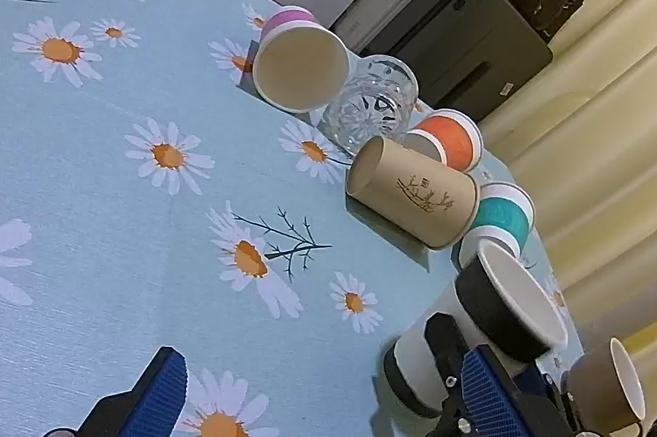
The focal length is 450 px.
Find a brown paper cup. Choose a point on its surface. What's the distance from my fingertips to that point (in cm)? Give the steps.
Where the fingertips would meet: pixel (326, 354), depth ≈ 13.1 cm
Brown paper cup: pixel (431, 200), depth ≈ 32.2 cm
Forward = object depth - fingertip depth = 32.2 - 13.1 = 19.1 cm
Right of the fingertips ≈ 7.7 cm
Down from the fingertips ≈ -6.3 cm
Distance = √(forward² + right² + down²) = √(19.1² + 7.7² + (-6.3)²) = 21.5 cm
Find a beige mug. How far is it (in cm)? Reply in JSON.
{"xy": [603, 385], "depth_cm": 36.5}
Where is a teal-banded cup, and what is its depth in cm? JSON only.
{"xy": [503, 219], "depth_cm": 38.6}
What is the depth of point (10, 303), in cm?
14.1
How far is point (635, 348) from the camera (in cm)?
82.3
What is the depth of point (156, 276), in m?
0.196
